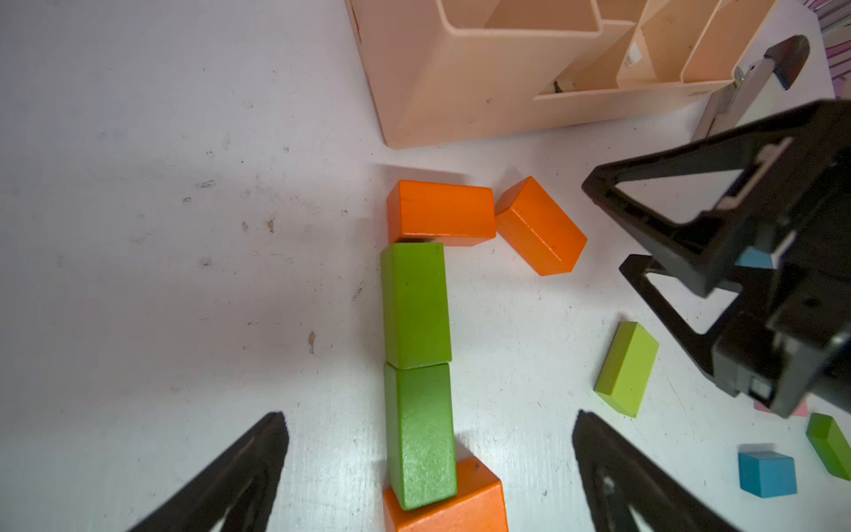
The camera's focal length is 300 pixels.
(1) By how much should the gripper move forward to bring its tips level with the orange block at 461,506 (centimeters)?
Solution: 1.9
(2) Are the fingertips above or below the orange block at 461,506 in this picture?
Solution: Above.
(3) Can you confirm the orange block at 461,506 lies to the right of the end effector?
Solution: Yes.
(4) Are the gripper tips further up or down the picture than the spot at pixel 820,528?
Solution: Up.
